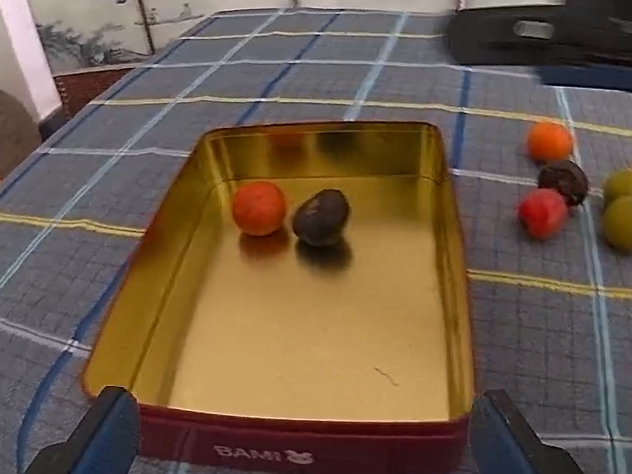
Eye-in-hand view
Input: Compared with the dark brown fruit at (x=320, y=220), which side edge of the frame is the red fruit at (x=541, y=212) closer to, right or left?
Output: right
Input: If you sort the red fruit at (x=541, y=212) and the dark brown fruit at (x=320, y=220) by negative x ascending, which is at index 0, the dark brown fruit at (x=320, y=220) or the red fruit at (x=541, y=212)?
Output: the red fruit
